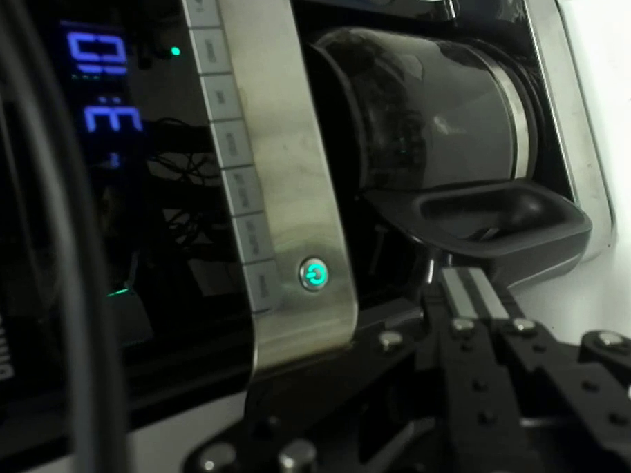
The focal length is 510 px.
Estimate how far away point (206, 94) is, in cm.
16.7
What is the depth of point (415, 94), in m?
0.266
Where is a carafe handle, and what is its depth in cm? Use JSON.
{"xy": [487, 214], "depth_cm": 28.1}
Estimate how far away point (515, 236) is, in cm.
23.6
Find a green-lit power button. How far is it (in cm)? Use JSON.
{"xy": [314, 273], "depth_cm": 18.2}
